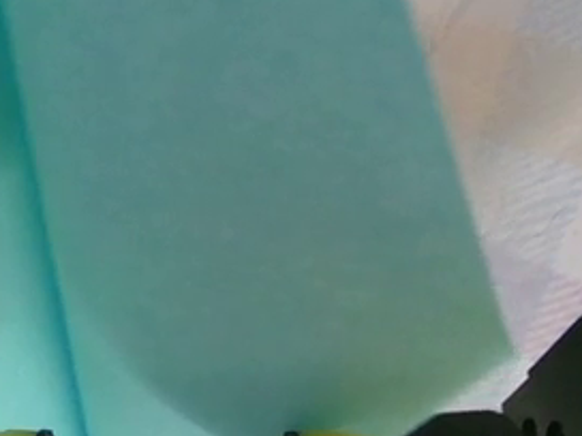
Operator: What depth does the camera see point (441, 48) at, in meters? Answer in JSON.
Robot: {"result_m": 0.182}
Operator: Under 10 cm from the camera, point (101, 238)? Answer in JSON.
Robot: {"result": true}
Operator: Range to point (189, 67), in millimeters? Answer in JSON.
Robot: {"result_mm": 76}
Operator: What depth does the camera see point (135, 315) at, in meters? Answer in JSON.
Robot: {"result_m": 0.089}
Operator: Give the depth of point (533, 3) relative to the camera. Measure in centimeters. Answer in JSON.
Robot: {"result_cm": 21.9}
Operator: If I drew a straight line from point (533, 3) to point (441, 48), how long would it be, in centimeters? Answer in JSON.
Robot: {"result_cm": 5.0}
